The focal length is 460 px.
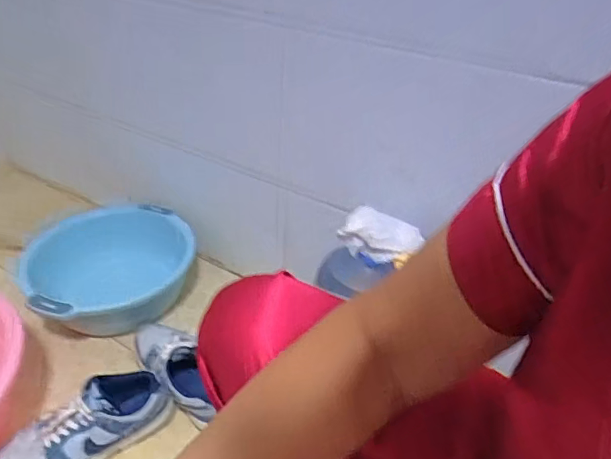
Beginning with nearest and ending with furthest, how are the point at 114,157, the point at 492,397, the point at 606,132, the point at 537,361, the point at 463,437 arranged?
the point at 606,132
the point at 537,361
the point at 492,397
the point at 463,437
the point at 114,157

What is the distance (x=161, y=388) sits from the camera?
2.677 ft

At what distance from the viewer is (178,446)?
82.6 cm

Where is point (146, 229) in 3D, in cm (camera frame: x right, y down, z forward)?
(-38.7, -0.1, 112.5)

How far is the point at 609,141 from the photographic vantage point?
0.701ft

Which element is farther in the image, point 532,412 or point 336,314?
point 336,314

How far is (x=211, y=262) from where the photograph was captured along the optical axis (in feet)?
3.863

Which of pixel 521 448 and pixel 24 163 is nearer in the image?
pixel 521 448

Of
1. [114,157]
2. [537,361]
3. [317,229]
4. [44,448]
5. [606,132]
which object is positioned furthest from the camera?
[114,157]

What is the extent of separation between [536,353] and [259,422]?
0.167 meters

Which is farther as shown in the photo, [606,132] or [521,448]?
[521,448]

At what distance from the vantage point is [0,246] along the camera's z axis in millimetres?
1229

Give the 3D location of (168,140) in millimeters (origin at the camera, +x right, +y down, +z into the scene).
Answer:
(-332, -215, 1123)

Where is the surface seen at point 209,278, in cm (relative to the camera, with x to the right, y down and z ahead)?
(-24.2, 12.2, 116.3)

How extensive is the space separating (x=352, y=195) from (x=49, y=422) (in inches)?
25.27

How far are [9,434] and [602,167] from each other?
0.970 metres

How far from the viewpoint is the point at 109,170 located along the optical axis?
4.446 ft

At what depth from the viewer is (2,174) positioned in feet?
4.341

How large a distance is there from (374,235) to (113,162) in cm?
91.3

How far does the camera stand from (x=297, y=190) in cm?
91.3

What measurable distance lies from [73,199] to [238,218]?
0.624 metres

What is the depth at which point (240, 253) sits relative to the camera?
3.960ft

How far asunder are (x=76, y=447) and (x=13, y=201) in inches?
35.55
